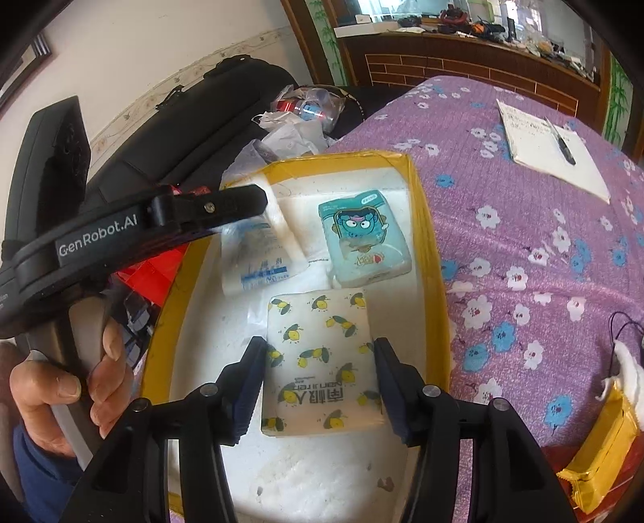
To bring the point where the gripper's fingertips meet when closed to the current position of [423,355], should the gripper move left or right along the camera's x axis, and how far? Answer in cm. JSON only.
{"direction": "right", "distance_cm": 6.4}

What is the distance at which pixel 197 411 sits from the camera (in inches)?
2.49

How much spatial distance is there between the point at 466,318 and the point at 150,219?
0.609 feet

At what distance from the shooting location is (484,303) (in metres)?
0.149

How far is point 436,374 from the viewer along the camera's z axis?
0.107m

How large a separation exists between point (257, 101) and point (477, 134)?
102.0 cm

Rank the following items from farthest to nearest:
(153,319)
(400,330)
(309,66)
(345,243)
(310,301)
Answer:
(309,66), (153,319), (345,243), (400,330), (310,301)

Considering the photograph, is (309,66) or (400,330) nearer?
(400,330)

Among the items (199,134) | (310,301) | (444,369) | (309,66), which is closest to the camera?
(444,369)

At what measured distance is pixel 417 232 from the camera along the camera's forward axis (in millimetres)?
157

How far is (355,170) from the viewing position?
200mm

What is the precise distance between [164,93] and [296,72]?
0.797 m

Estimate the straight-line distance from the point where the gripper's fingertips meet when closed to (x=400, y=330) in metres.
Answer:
0.058

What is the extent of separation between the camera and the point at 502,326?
5.32 inches

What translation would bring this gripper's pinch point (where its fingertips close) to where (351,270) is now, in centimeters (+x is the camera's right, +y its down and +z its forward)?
(2.2, -4.1, 3.8)

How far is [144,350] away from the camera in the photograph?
551mm

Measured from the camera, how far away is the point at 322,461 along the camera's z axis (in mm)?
125

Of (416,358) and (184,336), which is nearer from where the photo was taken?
(416,358)

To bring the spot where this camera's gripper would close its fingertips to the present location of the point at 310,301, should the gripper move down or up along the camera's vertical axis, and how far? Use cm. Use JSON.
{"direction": "up", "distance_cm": 2.4}

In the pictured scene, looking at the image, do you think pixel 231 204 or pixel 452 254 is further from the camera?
pixel 452 254

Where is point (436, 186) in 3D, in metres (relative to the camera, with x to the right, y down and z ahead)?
(0.114, -0.088, 0.205)

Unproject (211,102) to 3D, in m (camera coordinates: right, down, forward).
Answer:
(-0.452, -0.744, 0.784)

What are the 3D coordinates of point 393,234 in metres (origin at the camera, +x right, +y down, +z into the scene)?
(0.055, -0.032, 0.172)

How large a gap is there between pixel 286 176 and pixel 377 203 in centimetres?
9.0

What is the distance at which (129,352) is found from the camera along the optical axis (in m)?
0.536

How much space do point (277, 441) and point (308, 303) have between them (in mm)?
100

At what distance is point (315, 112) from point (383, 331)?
3.079ft
